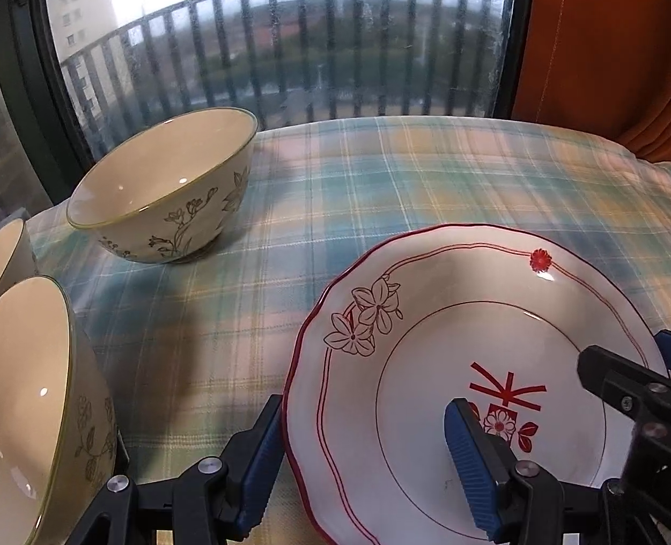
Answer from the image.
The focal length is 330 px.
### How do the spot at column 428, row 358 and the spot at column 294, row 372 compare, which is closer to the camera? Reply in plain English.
I'd say the spot at column 294, row 372.

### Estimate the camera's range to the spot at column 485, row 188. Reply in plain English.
Roughly 9.1 inches.

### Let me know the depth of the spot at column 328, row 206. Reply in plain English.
Somewhere near 8.7 inches.

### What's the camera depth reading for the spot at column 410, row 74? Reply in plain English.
About 16.3 inches from the camera.

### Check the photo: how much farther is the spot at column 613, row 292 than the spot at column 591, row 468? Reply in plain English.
by 1.2 inches

